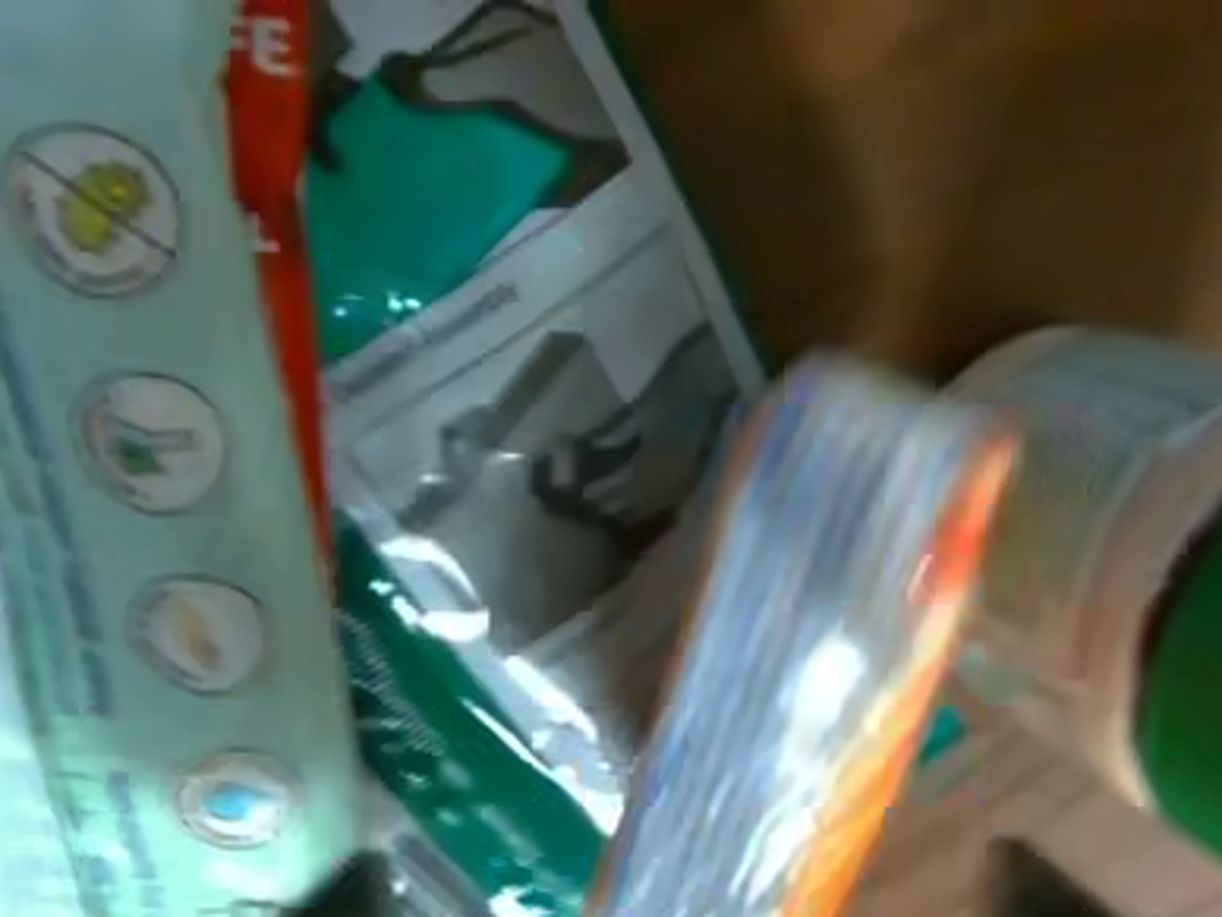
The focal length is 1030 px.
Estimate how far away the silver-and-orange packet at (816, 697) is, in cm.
11.9
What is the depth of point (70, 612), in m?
0.094
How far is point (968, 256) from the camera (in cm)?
17.1
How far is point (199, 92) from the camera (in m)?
0.085
